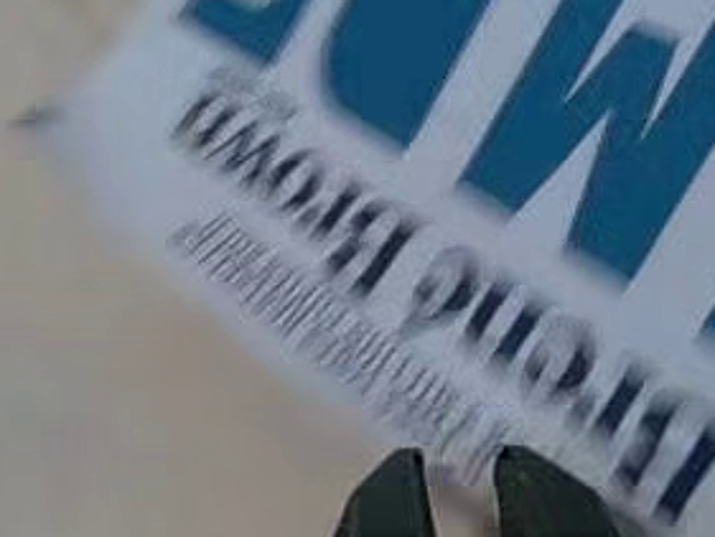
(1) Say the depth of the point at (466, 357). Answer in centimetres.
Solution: About 12.8 cm
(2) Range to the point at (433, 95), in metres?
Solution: About 0.141 m
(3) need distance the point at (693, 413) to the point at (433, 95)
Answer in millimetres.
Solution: About 56 mm
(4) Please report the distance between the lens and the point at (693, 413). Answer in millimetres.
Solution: About 109 mm
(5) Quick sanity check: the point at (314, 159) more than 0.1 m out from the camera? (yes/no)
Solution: Yes
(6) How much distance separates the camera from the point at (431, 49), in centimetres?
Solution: About 14.3 cm
